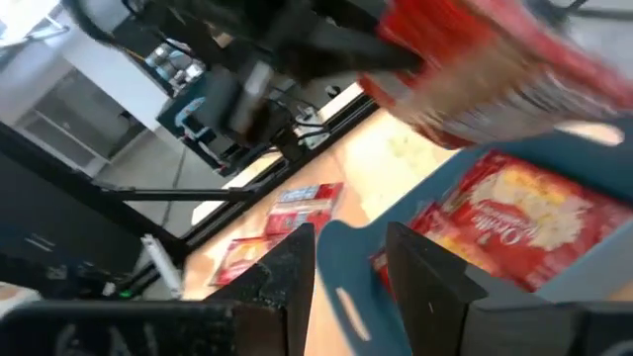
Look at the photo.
Straight-line range from the fingertips to the red snack packet at <526, 213>: 25.8 cm.
Straight-line range from the fingertips to the popcorn bag at <506, 80>: 10.5 cm.
The left/right gap between the gripper fingers and the basket at <594, 163> measures 23.8 cm to the right.
